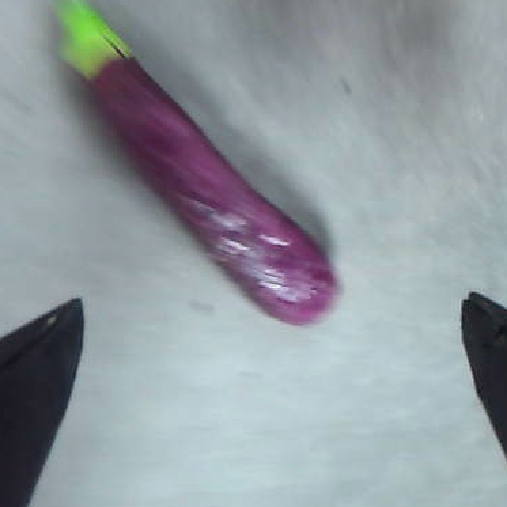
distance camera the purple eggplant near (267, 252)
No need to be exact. Depth: 10 in.
